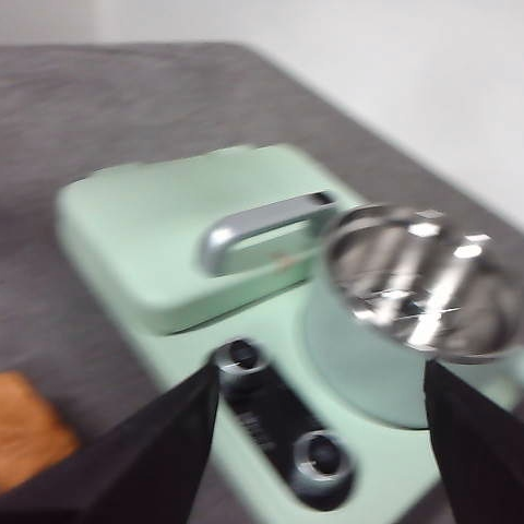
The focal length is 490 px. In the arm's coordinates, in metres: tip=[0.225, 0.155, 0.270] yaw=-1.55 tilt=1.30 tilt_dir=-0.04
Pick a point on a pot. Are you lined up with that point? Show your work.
Pot: pixel (421, 317)
Where the gripper would land if it went straight down: below the picture
Error right in the picture ≈ 0.125 m
Error up in the picture ≈ 0.218 m
Picture right, in the arm's axes = (cos(yaw), sin(yaw)) = (cos(-1.55), sin(-1.55)) = (0.021, -1.000)
Picture up, in the arm's axes = (-sin(yaw), cos(yaw)) = (1.000, 0.021)
Move = error right · picture right + error up · picture up = 0.125 · (0.021, -1.000) + 0.218 · (1.000, 0.021) = (0.221, -0.120) m
Goal = tip + move = (0.225, 0.155) + (0.221, -0.120) = (0.446, 0.035) m
Distance to move = √(0.221² + (-0.120)²) = 0.251 m
Lined up (within 0.02 m)? 0.251 ≥ 0.02, so no
